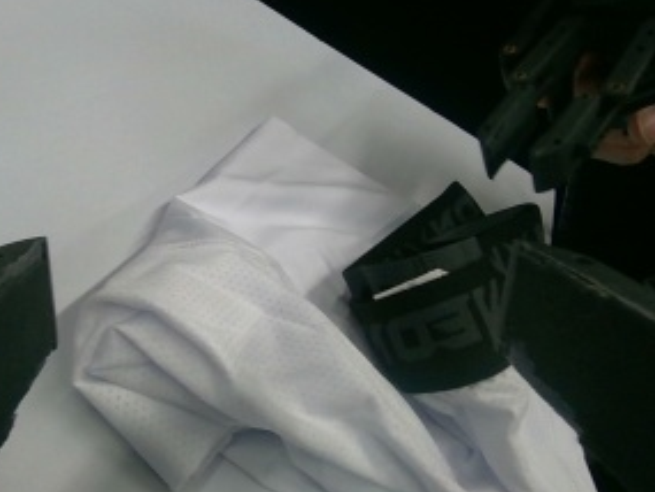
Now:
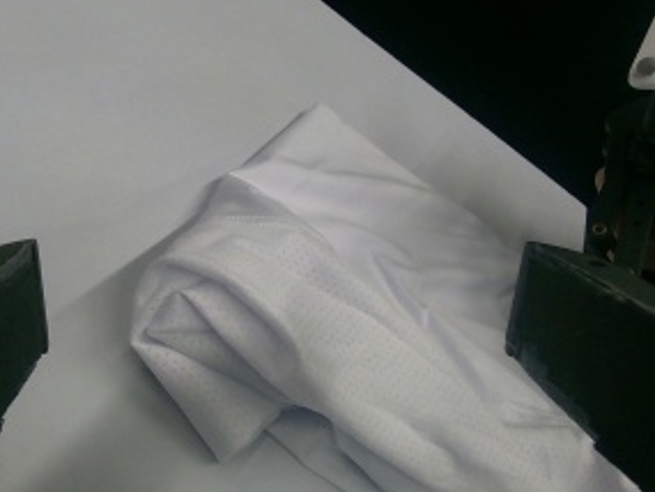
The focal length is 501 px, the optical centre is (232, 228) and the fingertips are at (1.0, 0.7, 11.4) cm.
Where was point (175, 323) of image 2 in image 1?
[114, 358]
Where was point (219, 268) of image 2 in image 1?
[148, 299]
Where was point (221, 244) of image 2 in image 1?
[154, 274]
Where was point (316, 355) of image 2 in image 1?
[252, 373]
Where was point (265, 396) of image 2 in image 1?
[211, 421]
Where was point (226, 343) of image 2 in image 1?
[165, 373]
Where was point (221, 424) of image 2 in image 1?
[170, 454]
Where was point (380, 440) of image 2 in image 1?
[328, 448]
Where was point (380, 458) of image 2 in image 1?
[332, 466]
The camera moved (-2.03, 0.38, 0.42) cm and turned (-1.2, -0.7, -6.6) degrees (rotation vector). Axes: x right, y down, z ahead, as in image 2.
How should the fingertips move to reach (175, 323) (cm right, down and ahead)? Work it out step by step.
Match in image 1: (114, 358)
Lens distortion: small
Without the rotation = (114, 358) rotated by (1.2, 0.7, 6.6) degrees = (108, 333)
Shift in x = 108 − 175 = -67 px
Pixels from centre = 108 − 232 = -124 px
Depth = (focal length × move right − pixels from centre × move ahead) ÷ shift = (501 × (-2.03) − (-124) × 0.42) ÷ (-67) = (-1017.03 − (-52.08)) ÷ (-67) = -964.95 ÷ (-67) = 14.4 cm
Right of the camera = (x − centre x) × depth ÷ focal length = (175 − 232) × 14.4 ÷ 501 = -1.6 cm
Down from the camera = (y − centre y) × depth ÷ focal length = (323 − 228) × 14.4 ÷ 501 = 2.7 cm
Offset = (right, down, depth) − fingertips = (-1.6, 2.7, 14.4) − (1.0, 0.7, 11.4) = (-2.6, 2.0, 3.0) cm
If I closed now, would that point be between the fingertips? no
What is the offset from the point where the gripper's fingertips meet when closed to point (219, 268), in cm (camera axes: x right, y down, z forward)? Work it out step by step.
Match in image 1: (148, 299)
Lens distortion: small
Without the rotation = (148, 299) rotated by (1.2, 0.7, 6.6) degrees = (148, 279)
Shift in x = 148 − 219 = -71 px
Pixels from centre = 148 − 232 = -84 px
Depth = (focal length × move right − pixels from centre × move ahead) ÷ shift = (501 × (-2.03) − (-84) × 0.42) ÷ (-71) = (-1017.03 − (-35.28)) ÷ (-71) = -981.75 ÷ (-71) = 13.8 cm
Right of the camera = (x − centre x) × depth ÷ focal length = (219 − 232) × 13.8 ÷ 501 = -0.4 cm
Down from the camera = (y − centre y) × depth ÷ focal length = (268 − 228) × 13.8 ÷ 501 = 1.1 cm
Offset = (right, down, depth) − fingertips = (-0.4, 1.1, 13.8) − (1.0, 0.7, 11.4) = (-1.4, 0.4, 2.4) cm
If I closed now, would that point be between the fingertips? no
